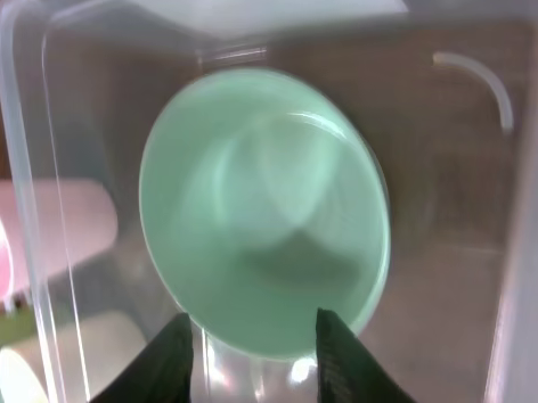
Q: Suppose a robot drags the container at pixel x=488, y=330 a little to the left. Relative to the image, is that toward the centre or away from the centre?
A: toward the centre
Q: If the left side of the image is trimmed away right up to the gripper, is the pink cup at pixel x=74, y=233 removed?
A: yes
